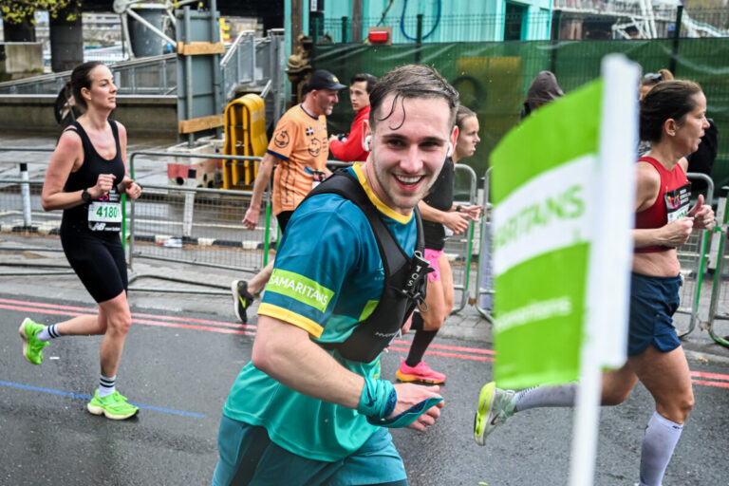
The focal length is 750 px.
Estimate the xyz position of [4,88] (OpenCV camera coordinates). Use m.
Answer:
(-11.59, -4.96, 24.27)

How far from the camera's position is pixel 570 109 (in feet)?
3.46

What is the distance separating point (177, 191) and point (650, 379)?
605 cm

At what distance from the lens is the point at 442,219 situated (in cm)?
473

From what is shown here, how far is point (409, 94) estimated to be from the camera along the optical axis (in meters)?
2.08

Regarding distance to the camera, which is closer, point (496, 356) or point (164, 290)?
point (496, 356)

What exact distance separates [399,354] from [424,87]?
13.3 feet

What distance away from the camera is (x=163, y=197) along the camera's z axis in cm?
843

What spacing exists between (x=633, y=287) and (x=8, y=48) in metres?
29.0

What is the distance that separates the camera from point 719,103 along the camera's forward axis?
11.3 meters

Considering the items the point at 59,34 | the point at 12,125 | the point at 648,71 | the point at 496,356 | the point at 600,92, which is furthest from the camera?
the point at 59,34

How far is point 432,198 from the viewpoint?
482 centimetres

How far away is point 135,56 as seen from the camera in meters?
31.4

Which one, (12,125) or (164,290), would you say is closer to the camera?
(164,290)

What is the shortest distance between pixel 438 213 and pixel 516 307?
354 centimetres

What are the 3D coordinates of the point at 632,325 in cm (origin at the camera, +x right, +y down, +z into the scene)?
(118, 36, 331)

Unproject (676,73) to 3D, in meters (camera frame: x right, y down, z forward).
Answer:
(4.77, -2.59, 11.55)

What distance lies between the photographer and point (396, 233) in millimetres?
2201

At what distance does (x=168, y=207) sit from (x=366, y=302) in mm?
6369

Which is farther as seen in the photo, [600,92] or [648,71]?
[648,71]

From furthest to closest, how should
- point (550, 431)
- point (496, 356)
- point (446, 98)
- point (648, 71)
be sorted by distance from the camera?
point (648, 71), point (550, 431), point (446, 98), point (496, 356)

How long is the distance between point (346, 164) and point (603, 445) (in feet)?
13.4

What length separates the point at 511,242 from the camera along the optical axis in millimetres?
1229
